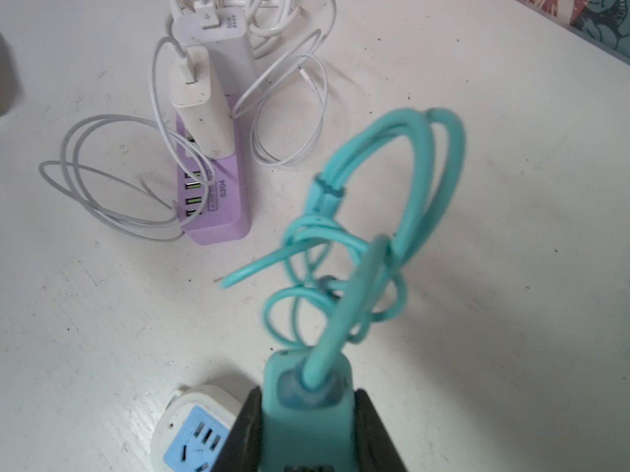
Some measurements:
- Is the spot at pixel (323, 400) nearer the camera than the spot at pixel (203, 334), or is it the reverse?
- The spot at pixel (323, 400)
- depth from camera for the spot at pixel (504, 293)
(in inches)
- 9.3 inches
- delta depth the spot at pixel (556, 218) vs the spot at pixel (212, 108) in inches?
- 2.4 inches
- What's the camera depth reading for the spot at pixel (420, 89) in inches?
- 11.7 inches
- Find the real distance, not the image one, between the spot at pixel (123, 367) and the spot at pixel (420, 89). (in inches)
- 13.7 inches
